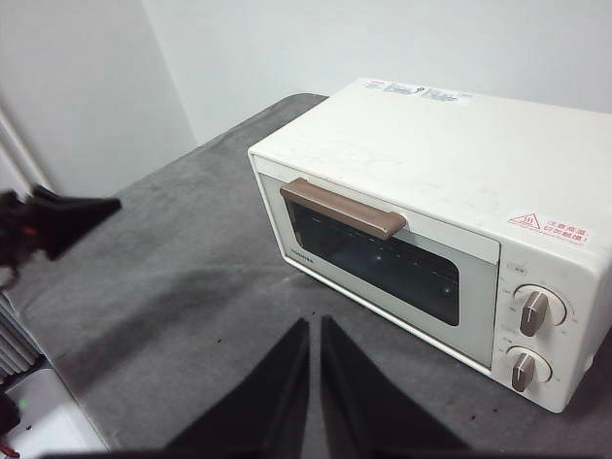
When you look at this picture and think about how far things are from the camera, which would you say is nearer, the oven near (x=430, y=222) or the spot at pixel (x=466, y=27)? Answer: Closer: the oven near (x=430, y=222)
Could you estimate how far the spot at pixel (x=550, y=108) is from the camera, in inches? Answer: Approximately 16.9 inches.
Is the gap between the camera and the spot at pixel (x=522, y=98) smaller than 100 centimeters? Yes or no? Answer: Yes.
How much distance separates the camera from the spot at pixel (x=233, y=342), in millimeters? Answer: Roughly 542 millimeters.
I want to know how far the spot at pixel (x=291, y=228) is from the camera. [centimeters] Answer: 54.6 centimeters from the camera.
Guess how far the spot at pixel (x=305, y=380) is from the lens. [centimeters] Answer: It's 10.9 centimeters away.
